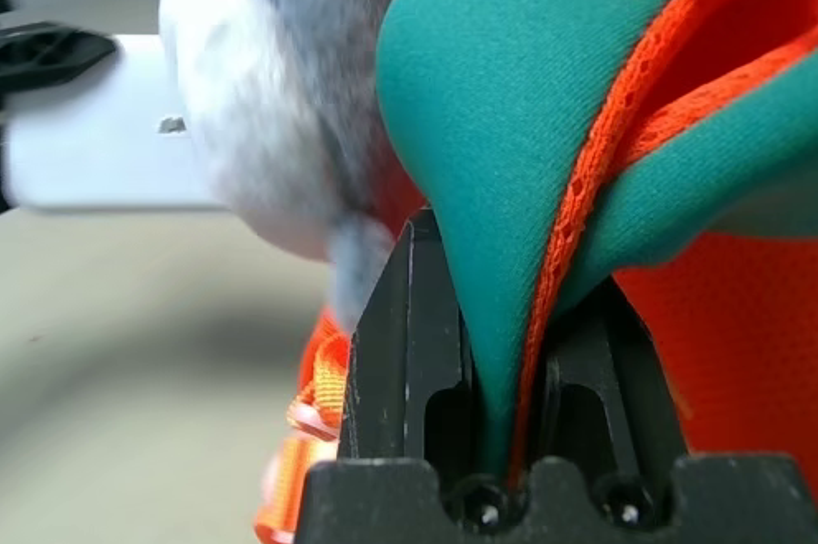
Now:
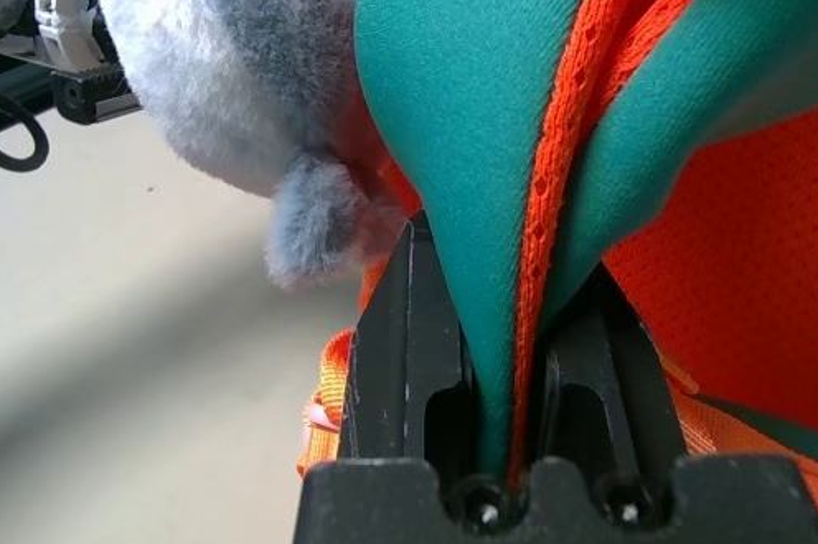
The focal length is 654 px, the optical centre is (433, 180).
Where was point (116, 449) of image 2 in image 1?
out of view
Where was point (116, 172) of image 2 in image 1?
[4, 322]
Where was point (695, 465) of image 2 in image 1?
on the gripper
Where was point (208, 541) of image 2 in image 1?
out of view
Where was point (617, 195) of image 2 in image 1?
on the gripper
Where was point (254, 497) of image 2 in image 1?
out of view
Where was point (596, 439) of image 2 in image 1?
on the gripper
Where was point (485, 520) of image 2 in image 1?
on the gripper
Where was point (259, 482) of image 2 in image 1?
out of view
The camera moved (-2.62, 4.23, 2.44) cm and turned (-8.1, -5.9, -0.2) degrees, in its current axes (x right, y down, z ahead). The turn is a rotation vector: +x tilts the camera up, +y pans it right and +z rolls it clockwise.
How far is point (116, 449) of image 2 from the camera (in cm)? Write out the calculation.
In image 1: out of view, so can't triangulate
Depth by eye ~ 29.1 cm
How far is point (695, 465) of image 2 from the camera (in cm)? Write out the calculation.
In image 1: it moves with the camera, so can't triangulate
Depth by eye ~ 6.3 cm
